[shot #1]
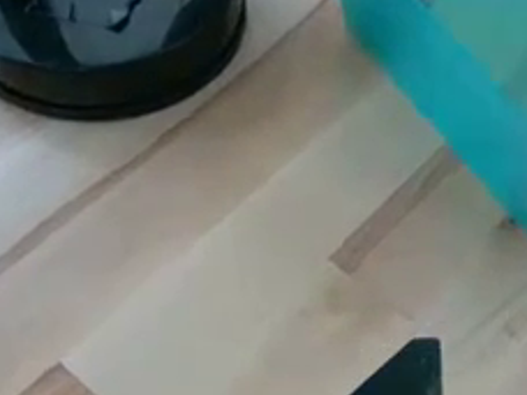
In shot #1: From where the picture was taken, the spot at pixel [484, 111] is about 28.6 centimetres away.
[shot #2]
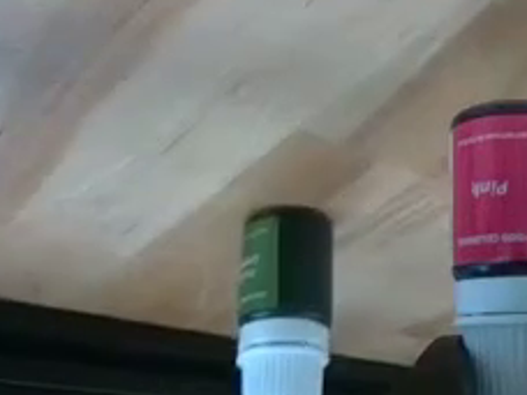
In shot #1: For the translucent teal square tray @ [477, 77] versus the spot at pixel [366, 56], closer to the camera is the translucent teal square tray @ [477, 77].
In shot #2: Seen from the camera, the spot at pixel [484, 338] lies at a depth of 9.3 centimetres.
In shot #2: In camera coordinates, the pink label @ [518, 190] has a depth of 9.2 centimetres.
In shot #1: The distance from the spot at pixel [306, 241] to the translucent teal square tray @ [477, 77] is 9.6 centimetres.
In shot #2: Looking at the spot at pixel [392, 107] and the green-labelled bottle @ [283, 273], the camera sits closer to the spot at pixel [392, 107].
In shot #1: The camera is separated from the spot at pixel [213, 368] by 28.8 centimetres.
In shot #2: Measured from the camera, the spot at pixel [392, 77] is 11.7 centimetres away.
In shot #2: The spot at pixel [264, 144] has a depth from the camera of 13.8 centimetres.
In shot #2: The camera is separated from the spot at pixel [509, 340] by 9.1 centimetres.
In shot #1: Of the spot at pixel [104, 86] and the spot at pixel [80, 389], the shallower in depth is the spot at pixel [80, 389].
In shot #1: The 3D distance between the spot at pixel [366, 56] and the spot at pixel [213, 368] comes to 16.7 centimetres.
